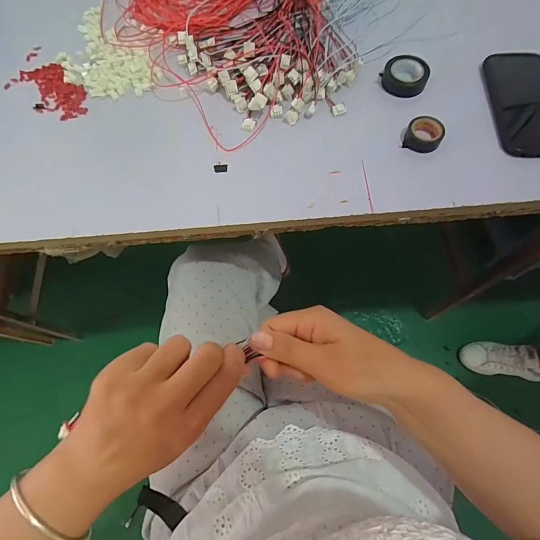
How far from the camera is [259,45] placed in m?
0.50

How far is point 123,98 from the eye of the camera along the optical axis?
50.8 cm

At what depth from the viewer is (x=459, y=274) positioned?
1.10 m

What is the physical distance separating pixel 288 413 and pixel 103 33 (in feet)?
2.10

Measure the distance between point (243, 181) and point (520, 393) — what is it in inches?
42.19

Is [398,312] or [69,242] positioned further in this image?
[398,312]

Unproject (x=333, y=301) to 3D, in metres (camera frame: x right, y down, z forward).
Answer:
(0.239, 0.117, 1.307)

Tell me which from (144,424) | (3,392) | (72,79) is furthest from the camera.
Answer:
(3,392)

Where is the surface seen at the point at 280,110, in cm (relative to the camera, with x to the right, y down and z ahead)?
(1.4, -21.8, 47.8)

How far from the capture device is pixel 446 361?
1.17m

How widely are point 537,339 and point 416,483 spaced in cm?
95.9

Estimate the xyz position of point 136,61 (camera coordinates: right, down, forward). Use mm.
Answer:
(-199, -311, 520)

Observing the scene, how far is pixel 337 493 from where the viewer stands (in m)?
0.36

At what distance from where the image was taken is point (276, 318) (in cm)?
28.9

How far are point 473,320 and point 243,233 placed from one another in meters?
1.02

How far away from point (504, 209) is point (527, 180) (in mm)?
56

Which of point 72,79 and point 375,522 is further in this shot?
point 72,79

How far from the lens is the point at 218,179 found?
1.912ft

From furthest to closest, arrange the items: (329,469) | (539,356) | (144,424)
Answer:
(539,356)
(329,469)
(144,424)

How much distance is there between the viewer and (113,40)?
0.54 metres

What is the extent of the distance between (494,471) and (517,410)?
100.9 cm

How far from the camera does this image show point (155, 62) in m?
0.51

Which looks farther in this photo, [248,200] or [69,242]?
[248,200]
